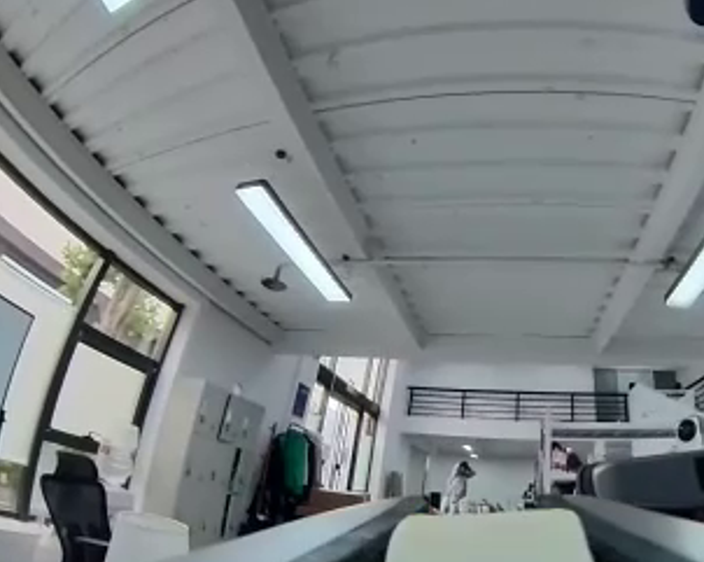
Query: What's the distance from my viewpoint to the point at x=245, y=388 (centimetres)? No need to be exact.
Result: 407 centimetres
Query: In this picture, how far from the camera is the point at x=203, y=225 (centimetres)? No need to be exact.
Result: 298 centimetres
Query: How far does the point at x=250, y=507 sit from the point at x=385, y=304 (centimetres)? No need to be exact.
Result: 253 centimetres
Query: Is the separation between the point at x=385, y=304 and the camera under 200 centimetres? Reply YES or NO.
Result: NO
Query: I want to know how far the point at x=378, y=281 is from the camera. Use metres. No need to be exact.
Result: 2.76 metres
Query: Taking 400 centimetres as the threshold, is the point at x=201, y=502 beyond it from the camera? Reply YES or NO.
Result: NO
